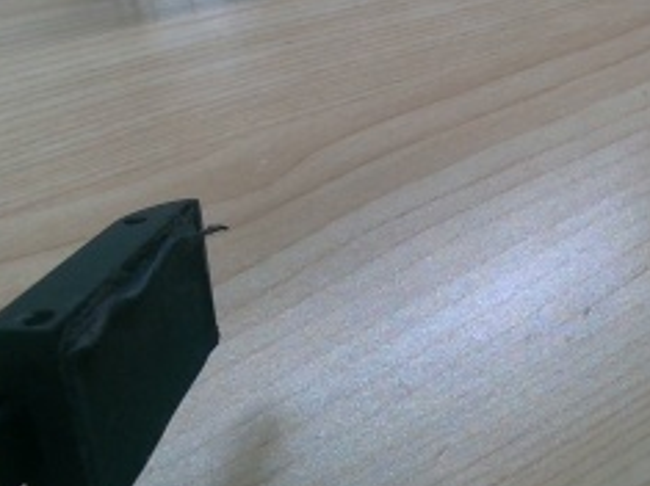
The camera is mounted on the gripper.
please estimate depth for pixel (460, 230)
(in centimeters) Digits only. 15.4
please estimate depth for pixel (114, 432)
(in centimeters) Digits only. 7.6
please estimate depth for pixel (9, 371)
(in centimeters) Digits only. 7.0
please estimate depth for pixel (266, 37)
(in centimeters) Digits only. 19.4
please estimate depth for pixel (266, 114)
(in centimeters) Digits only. 17.7
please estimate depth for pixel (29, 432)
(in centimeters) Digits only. 7.2
